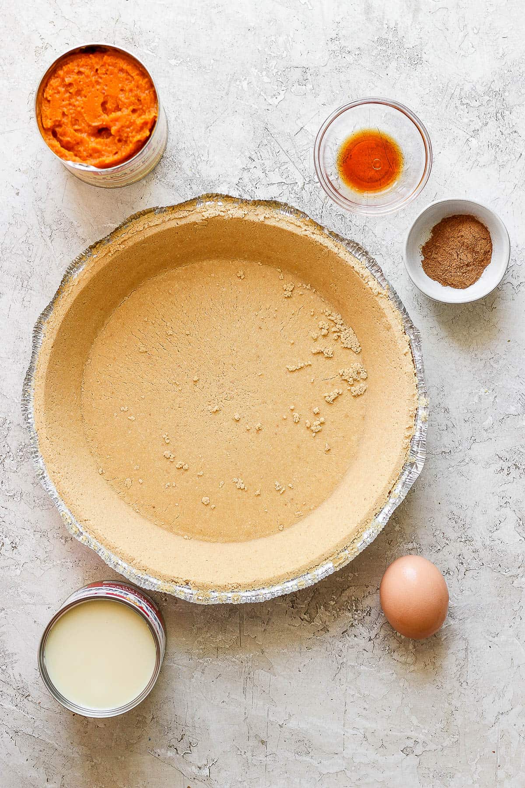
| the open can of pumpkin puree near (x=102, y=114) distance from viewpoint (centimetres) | 35.8 |
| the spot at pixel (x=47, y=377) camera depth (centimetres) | 38.0 |
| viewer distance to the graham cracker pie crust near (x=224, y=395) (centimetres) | 40.3 |
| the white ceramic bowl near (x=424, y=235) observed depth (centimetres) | 39.7 |
